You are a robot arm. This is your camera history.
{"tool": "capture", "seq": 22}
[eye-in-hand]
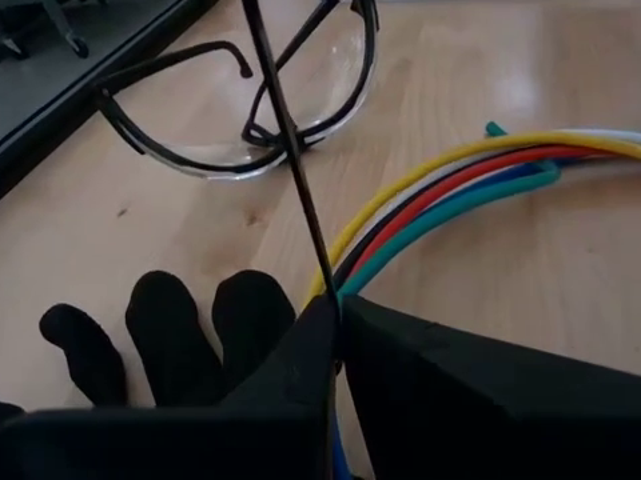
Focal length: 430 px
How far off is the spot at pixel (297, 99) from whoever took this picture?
~26.2 cm
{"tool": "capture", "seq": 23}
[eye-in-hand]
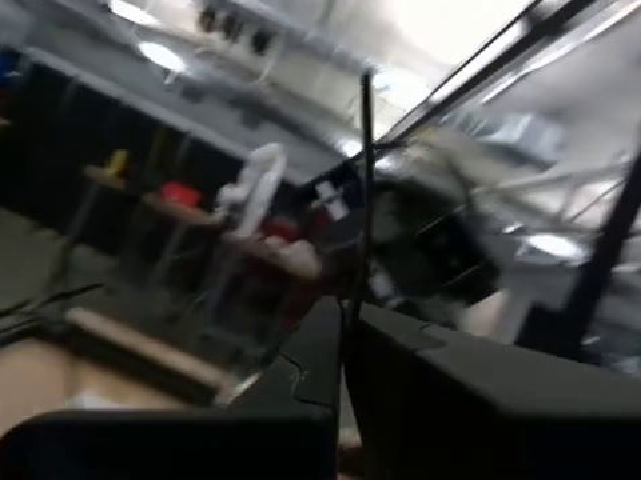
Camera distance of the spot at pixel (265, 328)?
~344.6 cm
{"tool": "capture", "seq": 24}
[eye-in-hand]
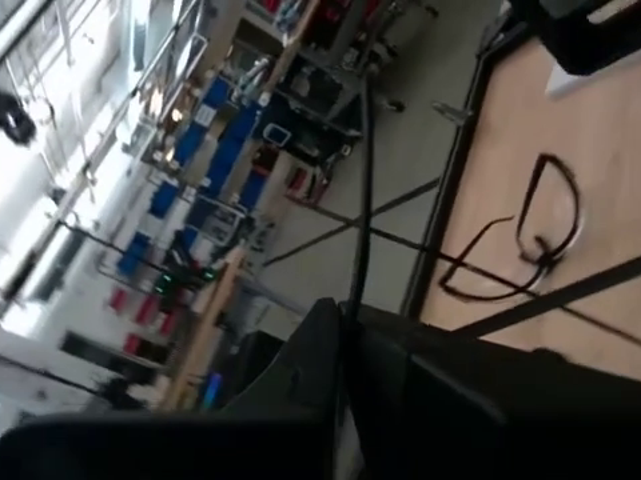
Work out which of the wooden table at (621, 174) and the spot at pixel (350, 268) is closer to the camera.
the wooden table at (621, 174)
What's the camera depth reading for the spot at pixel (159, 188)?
~459.1 cm
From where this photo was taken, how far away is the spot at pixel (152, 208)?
~458.4 cm
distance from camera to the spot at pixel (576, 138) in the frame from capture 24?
~43.0 cm
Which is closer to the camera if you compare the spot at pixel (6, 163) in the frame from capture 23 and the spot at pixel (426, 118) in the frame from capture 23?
the spot at pixel (426, 118) in the frame from capture 23
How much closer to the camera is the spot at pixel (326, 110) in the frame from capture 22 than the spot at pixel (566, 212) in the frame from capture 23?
368.6 cm
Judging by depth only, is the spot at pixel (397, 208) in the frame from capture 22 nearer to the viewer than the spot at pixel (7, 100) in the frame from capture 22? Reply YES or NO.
YES
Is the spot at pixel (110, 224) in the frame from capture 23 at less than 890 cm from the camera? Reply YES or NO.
YES
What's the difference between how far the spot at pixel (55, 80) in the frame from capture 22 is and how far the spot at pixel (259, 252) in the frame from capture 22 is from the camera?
~236.8 cm
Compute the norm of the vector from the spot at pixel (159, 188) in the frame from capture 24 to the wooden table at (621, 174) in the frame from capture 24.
~469.6 cm
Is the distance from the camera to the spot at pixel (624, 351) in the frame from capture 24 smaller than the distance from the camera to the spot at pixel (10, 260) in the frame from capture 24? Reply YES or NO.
YES
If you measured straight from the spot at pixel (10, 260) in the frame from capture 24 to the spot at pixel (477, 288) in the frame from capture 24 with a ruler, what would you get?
~539.6 cm
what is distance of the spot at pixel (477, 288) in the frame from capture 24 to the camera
~45.2 cm
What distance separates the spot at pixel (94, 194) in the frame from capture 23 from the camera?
~264.7 cm
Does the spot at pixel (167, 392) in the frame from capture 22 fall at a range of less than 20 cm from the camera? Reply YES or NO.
YES
